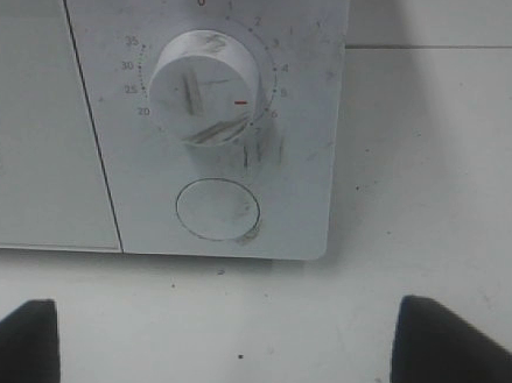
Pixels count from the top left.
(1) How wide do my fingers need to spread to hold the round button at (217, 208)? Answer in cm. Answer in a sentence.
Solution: To fit around the round button at (217, 208), the fingers should spread 3.6cm.
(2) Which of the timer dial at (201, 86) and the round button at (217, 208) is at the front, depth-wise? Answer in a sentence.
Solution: Looking at the timer dial at (201, 86) and the round button at (217, 208), the camera sits closer to the timer dial.
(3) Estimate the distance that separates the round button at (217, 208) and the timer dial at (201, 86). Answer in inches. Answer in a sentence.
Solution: The distance separating the round button at (217, 208) and the timer dial at (201, 86) is roughly 2.8in.
